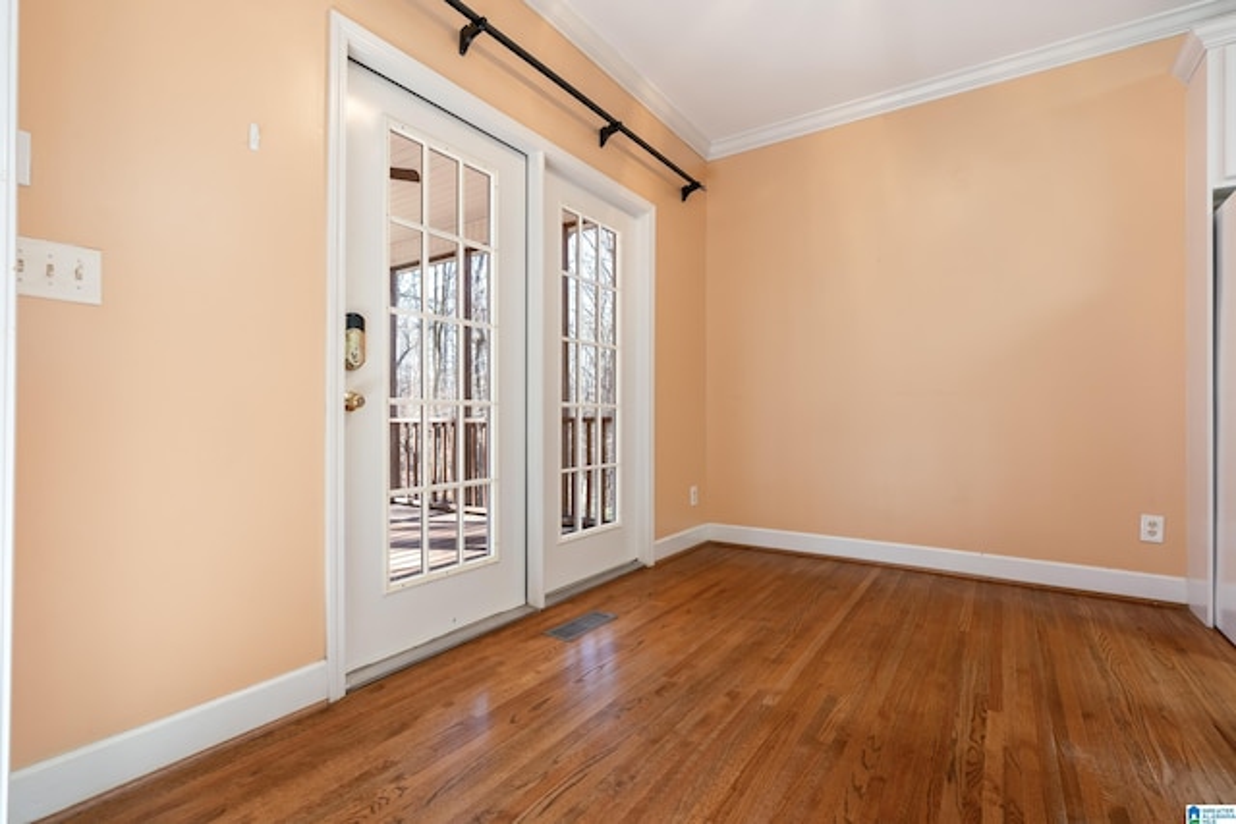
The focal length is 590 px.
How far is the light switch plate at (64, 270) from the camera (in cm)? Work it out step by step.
Opposite edges: (15, 265), (102, 277)
True size ~ 19.3 cm
Apparent size = sqrt((102 - 15)**2 + (277 - 265)**2) = 88 px
Depth = focal length * true size / apparent size = 590 * 19.3 / 88 = 129.4 cm
